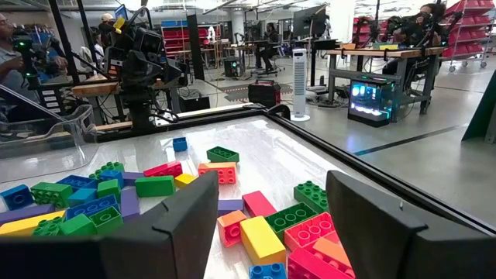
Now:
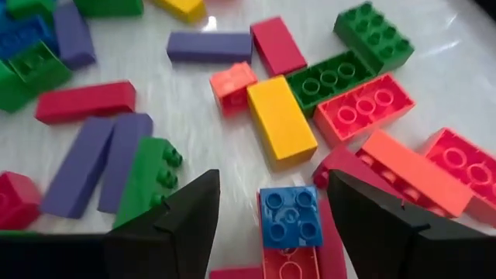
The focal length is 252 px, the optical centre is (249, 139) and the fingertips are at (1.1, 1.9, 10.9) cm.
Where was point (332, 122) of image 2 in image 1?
[294, 238]
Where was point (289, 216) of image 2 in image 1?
out of view
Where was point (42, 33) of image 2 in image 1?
[114, 202]
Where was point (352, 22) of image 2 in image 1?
[301, 190]
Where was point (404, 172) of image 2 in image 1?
[342, 259]
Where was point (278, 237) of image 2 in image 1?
out of view
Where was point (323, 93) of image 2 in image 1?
[287, 224]
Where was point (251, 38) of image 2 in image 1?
[242, 201]
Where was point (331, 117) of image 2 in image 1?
[293, 236]
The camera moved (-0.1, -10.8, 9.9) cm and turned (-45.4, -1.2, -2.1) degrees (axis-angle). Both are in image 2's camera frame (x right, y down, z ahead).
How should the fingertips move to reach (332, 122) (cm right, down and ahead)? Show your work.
In image 1: (294, 238)
Lens distortion: small
Without the rotation = (294, 238) rotated by (45.4, 1.2, 2.1) degrees = (301, 29)
Parallax in y = 29 − 122 = -93 px
Pixels from centre = 29 − 139 = -110 px
Depth = (focal length × move down − pixels from centre × move ahead) ÷ parallax = (252 × (-10.8) − (-110) × 9.9) ÷ (-93) = (-2721.6 − (-1089)) ÷ (-93) = -1632.6 ÷ (-93) = 17.6 cm
Right of the camera = (x − centre x) × depth ÷ focal length = (332 − 249) × 17.6 ÷ 252 = 5.8 cm
Down from the camera = (y − centre y) × depth ÷ focal length = (122 − 139) × 17.6 ÷ 252 = -1.2 cm
From the fingertips = (right, down, depth) − fingertips = (5.8, -1.2, 17.6) − (1.1, 1.9, 10.9) = (4.7, -3.1, 6.7) cm
Between the fingers? no
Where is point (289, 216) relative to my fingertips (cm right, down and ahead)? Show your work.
In image 1: out of view, so can't triangulate
Depth ≈ 15.3 cm
Right of the camera = (x − centre x) × depth ÷ focal length = (289 − 249) × 15.3 ÷ 252 = 2.4 cm
Down from the camera = (y − centre y) × depth ÷ focal length = (216 − 139) × 15.3 ÷ 252 = 4.7 cm
From the fingertips = (right, down, depth) − fingertips = (2.4, 4.7, 15.3) − (1.1, 1.9, 10.9) = (1.3, 2.8, 4.4) cm
Between the fingers? no
